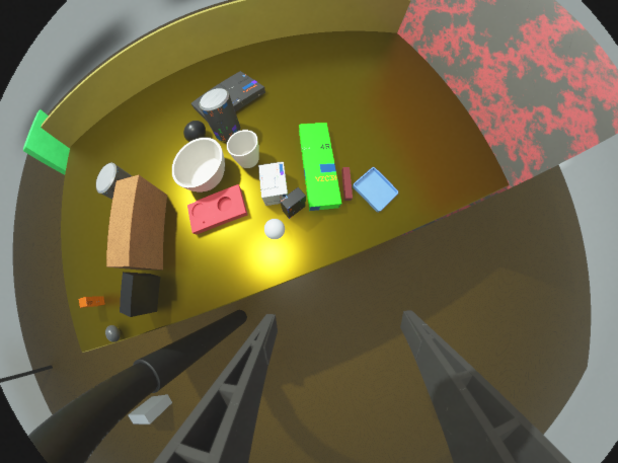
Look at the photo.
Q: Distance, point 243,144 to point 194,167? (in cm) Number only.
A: 13.3
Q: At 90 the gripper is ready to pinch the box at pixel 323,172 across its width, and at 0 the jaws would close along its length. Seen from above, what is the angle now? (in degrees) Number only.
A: 82
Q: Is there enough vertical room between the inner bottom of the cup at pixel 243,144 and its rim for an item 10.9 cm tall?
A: No
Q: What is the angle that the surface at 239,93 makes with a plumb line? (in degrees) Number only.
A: 90
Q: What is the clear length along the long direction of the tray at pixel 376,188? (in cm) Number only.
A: 7.7
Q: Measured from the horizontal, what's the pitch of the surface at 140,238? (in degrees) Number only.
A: 90
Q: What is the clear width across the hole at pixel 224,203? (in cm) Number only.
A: 3.2
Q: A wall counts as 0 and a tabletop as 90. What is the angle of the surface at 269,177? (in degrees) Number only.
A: 90
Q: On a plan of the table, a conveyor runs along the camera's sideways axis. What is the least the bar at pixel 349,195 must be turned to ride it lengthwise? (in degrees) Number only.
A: 88
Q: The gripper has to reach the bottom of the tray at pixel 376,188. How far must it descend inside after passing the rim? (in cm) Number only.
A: 0.8
